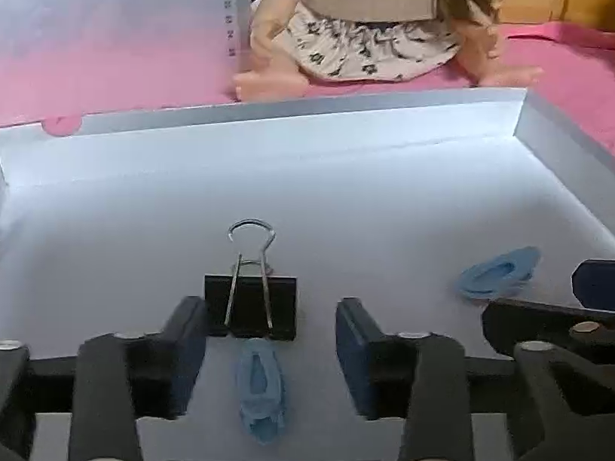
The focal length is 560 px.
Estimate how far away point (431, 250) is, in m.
0.23
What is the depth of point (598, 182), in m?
0.26
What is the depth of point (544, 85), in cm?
40.0
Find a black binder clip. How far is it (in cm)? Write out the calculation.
Location: (246, 306)
Edge pixels: (204, 277), (295, 280)
Size in pixels = sqrt((295 - 204)**2 + (280 - 277)**2) = 91 px
Real size ~ 3.3 cm
Depth = focal length * real size / size in pixels = 560 * 3.3 / 91 = 20.3 cm
